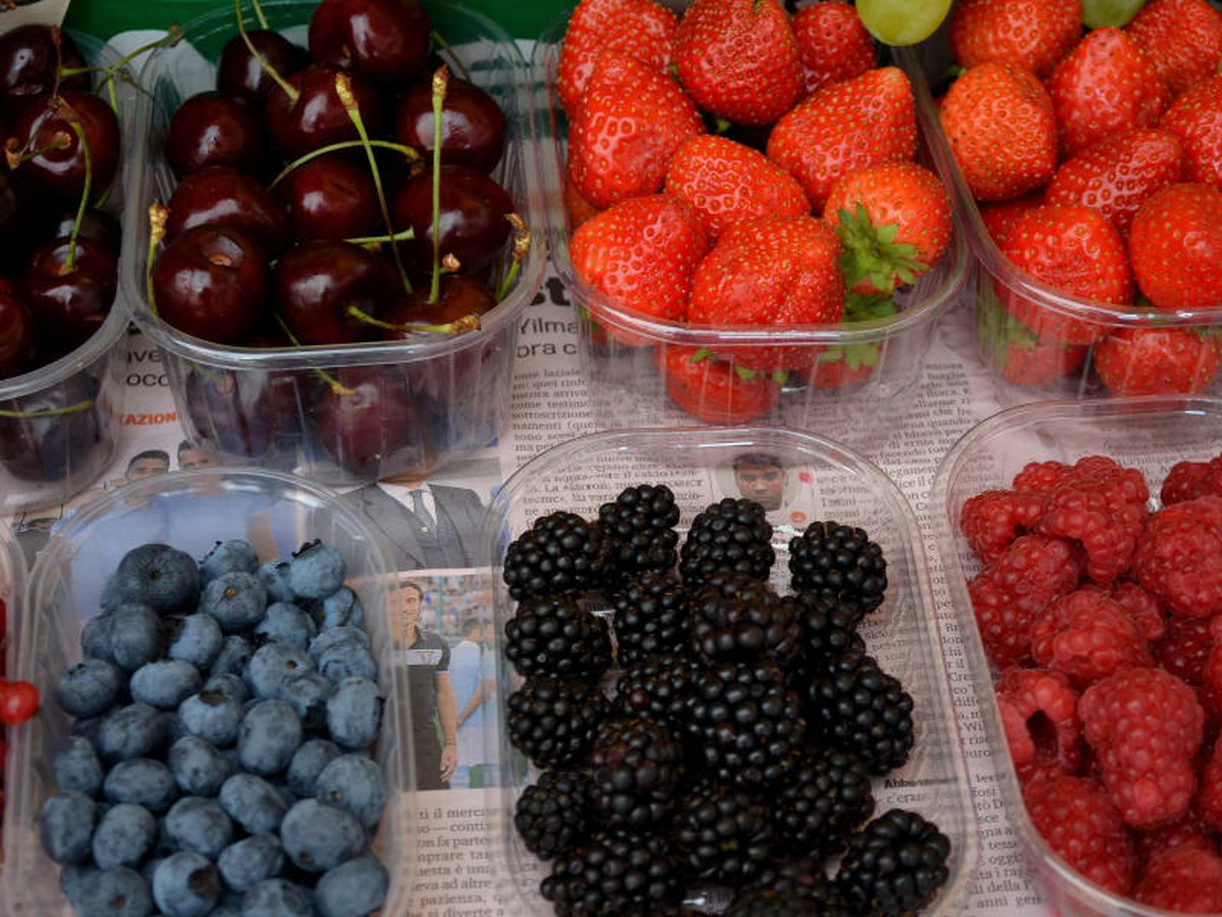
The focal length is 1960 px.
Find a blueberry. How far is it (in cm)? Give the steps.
Location: (320, 836)
Edge pixels: (280, 832), (364, 841)
Apparent size = √((364 - 280)² + (841 - 832)²) = 84 px
True size ≈ 1.6 cm
Depth = focal length · true size / apparent size = 1960 · 1.6 / 84 = 37.3 cm
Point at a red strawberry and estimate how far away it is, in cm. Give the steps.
Location: (627, 130)
Edge pixels: (596, 205), (651, 71)
Apparent size = √((651 - 596)² + (205 - 71)²) = 145 px
True size ≈ 3.4 cm
Depth = focal length · true size / apparent size = 1960 · 3.4 / 145 = 46.0 cm
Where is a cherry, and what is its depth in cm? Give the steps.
Location: (228, 207)
Edge pixels: (174, 191), (287, 222)
Apparent size = √((287 - 174)² + (222 - 191)²) = 117 px
True size ≈ 2.6 cm
Depth = focal length · true size / apparent size = 1960 · 2.6 / 117 = 43.6 cm
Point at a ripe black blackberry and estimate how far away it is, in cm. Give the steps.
Location: (860, 711)
Edge pixels: (825, 662), (903, 761)
Apparent size = √((903 - 825)² + (761 - 662)²) = 126 px
True size ≈ 2.5 cm
Depth = focal length · true size / apparent size = 1960 · 2.5 / 126 = 38.9 cm
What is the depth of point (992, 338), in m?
0.48
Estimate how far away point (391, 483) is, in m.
0.46
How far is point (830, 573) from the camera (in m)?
0.42
